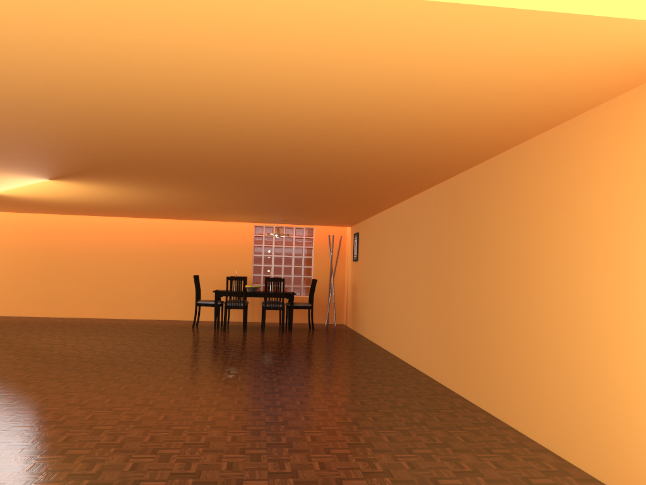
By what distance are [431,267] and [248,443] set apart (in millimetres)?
2710

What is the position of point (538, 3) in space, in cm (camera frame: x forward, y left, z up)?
(172, -66, 74)

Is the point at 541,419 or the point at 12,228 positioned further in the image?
the point at 12,228

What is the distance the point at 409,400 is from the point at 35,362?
3374mm

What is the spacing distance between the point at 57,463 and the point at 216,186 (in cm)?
343

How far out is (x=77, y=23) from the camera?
6.31 ft

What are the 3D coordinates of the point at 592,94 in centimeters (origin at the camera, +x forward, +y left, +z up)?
(247, -119, 65)

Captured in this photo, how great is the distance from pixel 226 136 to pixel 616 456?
2.67 m

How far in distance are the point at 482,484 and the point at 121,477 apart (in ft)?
5.06

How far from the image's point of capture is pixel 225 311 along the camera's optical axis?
324 inches

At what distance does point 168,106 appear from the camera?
287 centimetres

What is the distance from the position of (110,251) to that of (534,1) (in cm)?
907

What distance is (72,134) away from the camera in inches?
140

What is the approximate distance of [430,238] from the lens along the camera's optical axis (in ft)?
16.9

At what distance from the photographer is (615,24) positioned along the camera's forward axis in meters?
1.80

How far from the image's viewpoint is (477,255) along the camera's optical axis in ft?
13.2

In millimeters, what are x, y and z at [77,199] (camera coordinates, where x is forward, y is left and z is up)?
(7058, 3100, 537)

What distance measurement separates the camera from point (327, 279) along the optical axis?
10056mm

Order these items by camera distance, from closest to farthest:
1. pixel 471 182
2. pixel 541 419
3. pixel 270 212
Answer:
pixel 541 419
pixel 471 182
pixel 270 212

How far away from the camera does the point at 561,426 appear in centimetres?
283

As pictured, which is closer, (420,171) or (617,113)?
(617,113)

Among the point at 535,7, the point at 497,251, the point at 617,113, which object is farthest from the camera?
the point at 497,251

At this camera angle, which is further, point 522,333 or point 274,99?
point 522,333
